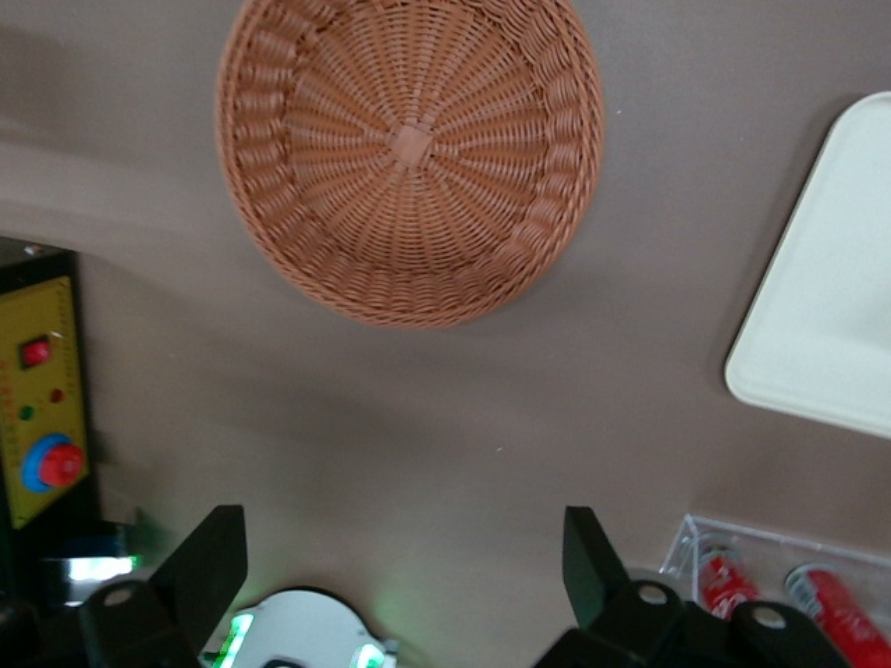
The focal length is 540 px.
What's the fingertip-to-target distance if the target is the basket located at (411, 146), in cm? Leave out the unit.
35.7
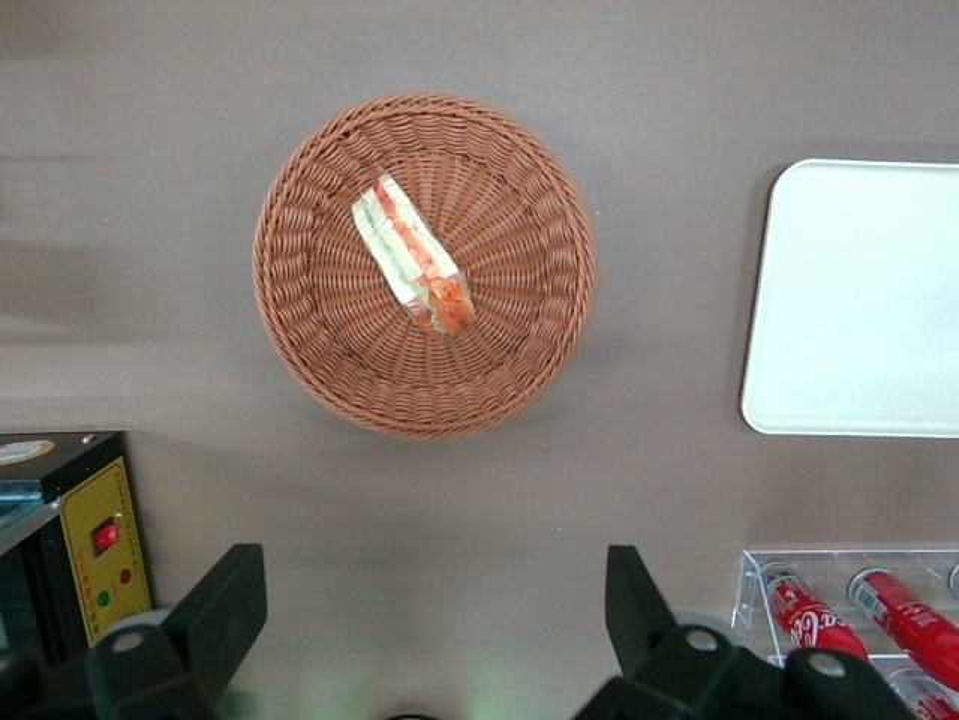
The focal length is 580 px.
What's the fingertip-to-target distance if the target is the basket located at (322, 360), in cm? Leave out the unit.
40.2
